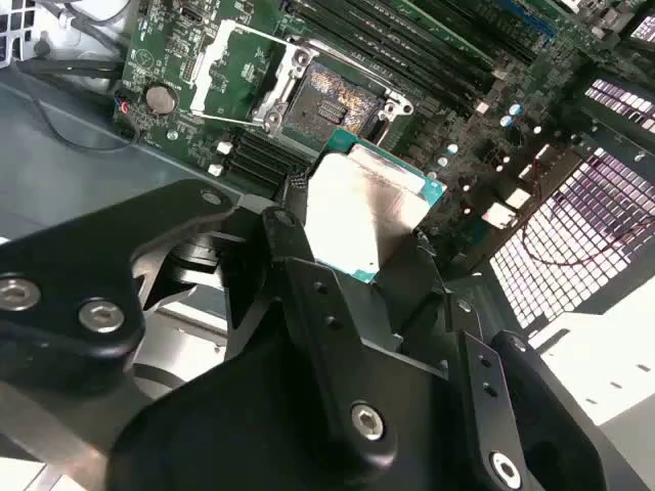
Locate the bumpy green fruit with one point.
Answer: not in frame
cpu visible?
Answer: yep
